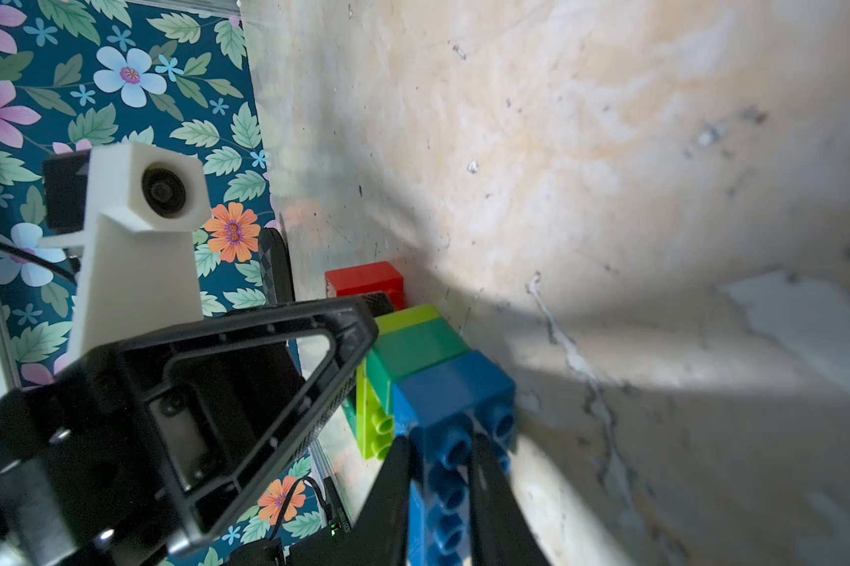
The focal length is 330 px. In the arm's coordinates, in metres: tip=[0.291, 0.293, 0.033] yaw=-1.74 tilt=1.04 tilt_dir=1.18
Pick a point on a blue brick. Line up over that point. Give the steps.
Blue brick: pixel (450, 401)
Where the gripper would land: (498, 420)
Gap right in the image ≈ 0.002 m
Gap up in the image ≈ 0.017 m
Image right, in the arm's axes = (cos(yaw), sin(yaw)) = (cos(-1.74), sin(-1.74)) = (-0.168, -0.986)
Image up, in the arm's axes = (-sin(yaw), cos(yaw)) = (0.986, -0.168)
Move = gap right × image right + gap up × image up = 0.002 × (-0.168, -0.986) + 0.017 × (0.986, -0.168) = (0.016, -0.005) m
Goal = tip + move = (0.291, 0.293) + (0.016, -0.005) = (0.307, 0.288) m
Distance to move = √(0.016² + (-0.005)²) = 0.017 m
Lined up already (within 0.02 m)? 0.017 < 0.02, so yes
